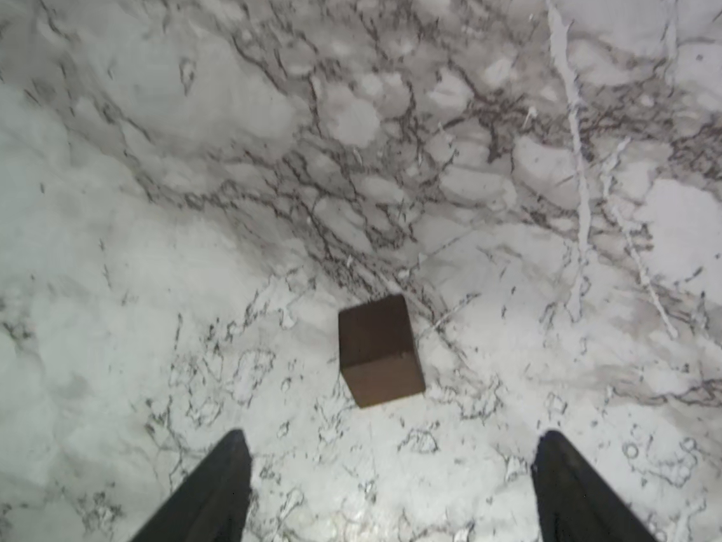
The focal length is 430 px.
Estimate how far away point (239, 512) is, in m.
0.088
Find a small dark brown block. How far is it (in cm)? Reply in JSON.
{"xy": [378, 356], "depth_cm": 16.7}
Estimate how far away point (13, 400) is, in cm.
19.1
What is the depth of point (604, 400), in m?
0.173
